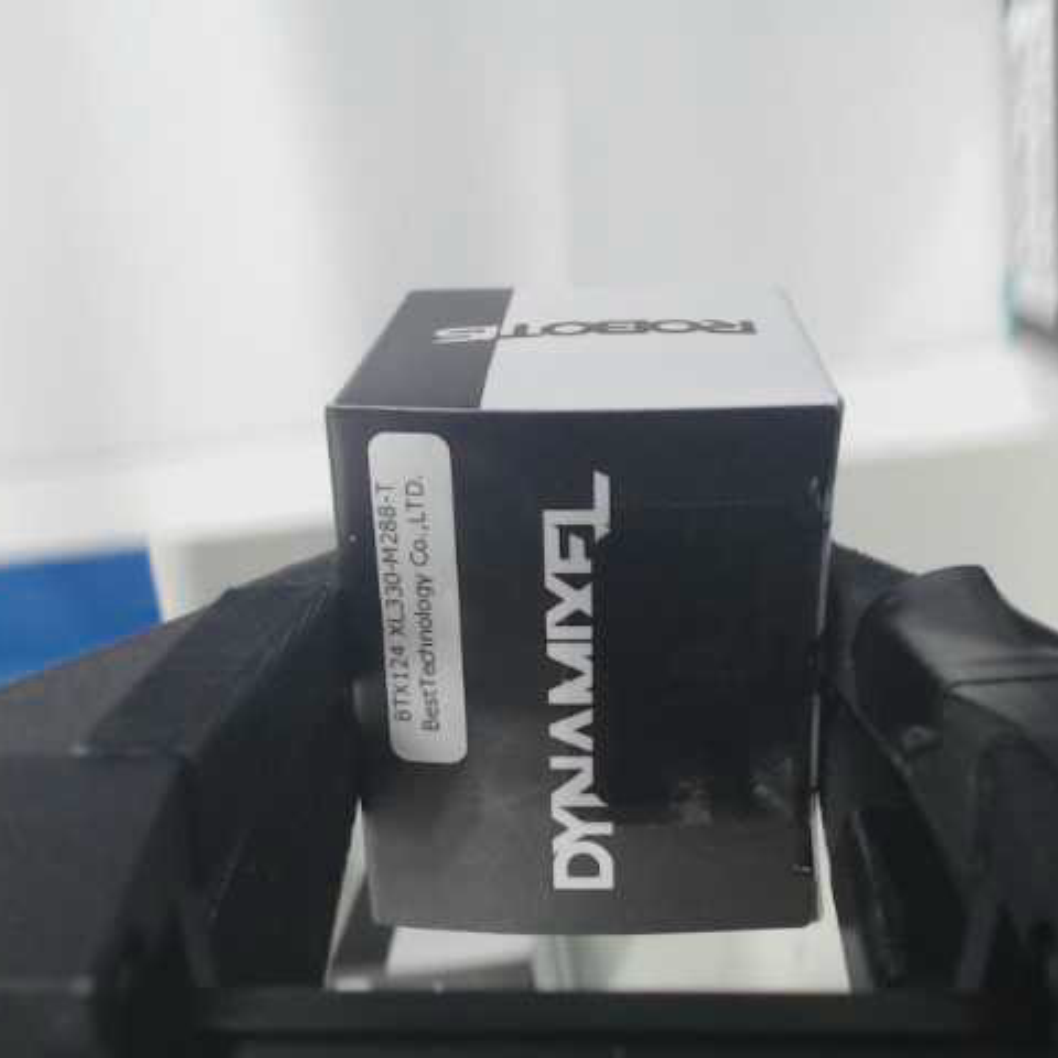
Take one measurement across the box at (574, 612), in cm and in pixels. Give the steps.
Physical size ≈ 4.4 cm
Opposite edges: (349, 611), (823, 615)
Apparent size = sqrt((823 - 349)^2 + (615 - 611)^2) = 474 px
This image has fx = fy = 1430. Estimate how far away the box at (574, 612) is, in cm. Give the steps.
Depth = focal length * physical size / apparent size = 1430 * 4.4 / 474 = 13.3 cm
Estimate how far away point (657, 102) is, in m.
0.240
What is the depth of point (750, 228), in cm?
24.4
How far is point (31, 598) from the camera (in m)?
0.356
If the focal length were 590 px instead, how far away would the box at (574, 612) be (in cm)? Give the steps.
Depth = focal length * physical size / apparent size = 590 * 4.4 / 474 = 5.5 cm
